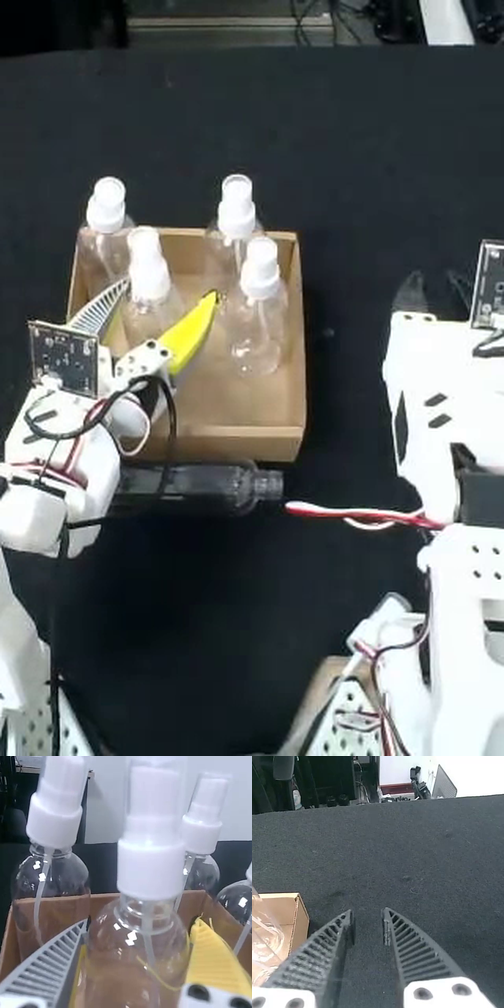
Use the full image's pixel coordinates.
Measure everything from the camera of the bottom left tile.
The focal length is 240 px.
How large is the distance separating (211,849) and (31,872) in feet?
0.305

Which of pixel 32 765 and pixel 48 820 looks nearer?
pixel 48 820

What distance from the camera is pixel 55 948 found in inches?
3.81

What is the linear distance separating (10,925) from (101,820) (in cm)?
182.0

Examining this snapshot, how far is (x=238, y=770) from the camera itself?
0.818 metres

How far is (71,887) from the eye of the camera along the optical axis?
0.110 meters

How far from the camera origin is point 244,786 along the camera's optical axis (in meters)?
0.803

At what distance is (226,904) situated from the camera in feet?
0.379

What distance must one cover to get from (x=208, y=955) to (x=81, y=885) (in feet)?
0.207

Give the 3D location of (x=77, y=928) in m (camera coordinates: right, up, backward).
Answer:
(-0.023, -0.022, -0.113)

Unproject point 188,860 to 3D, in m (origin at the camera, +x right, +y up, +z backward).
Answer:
(0.034, 0.012, -0.133)

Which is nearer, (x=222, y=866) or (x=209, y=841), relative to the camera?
(x=209, y=841)

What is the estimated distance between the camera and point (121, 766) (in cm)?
165.9

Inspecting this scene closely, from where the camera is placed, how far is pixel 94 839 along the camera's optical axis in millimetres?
1978

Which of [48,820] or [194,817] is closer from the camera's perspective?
[48,820]

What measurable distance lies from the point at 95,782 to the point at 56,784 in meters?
1.815

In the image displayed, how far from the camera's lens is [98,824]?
1899mm

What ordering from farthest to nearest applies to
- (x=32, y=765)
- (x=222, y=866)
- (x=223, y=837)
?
(x=32, y=765)
(x=223, y=837)
(x=222, y=866)

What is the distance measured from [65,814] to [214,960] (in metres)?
0.079

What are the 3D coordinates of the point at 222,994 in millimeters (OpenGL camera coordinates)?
(29, -34, -73)

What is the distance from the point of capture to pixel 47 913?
111 mm

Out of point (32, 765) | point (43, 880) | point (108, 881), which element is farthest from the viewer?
point (32, 765)
